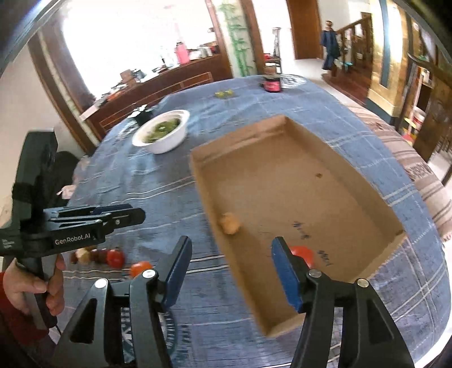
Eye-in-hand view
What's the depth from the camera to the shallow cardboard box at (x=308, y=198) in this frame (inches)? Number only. 9.2
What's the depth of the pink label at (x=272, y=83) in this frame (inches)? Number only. 18.2
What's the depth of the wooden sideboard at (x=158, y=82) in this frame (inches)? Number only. 36.6
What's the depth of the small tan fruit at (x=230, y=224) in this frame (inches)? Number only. 8.5
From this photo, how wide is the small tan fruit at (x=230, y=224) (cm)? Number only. 2.5
